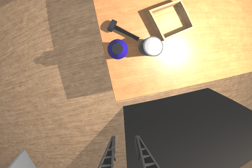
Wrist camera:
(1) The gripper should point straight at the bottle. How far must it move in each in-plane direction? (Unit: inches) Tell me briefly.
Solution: Move 0.3 inches to the left and 4.3 inches up to align with the bottle.
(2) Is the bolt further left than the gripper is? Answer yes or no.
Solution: yes
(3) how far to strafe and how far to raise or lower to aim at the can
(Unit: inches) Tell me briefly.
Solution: Move 3.8 inches to the right and 4.7 inches up to align with the can.
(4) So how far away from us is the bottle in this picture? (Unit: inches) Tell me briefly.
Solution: Maybe 14.3 inches.
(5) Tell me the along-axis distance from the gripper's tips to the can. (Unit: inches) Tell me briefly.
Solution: 11.4 inches from the fingertips.
